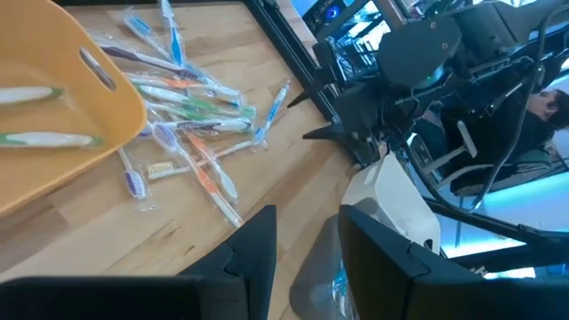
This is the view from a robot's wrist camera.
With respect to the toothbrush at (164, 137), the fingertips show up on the right side of the frame.
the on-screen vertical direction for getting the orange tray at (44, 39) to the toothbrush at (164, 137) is down
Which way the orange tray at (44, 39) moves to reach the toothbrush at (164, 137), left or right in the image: right.
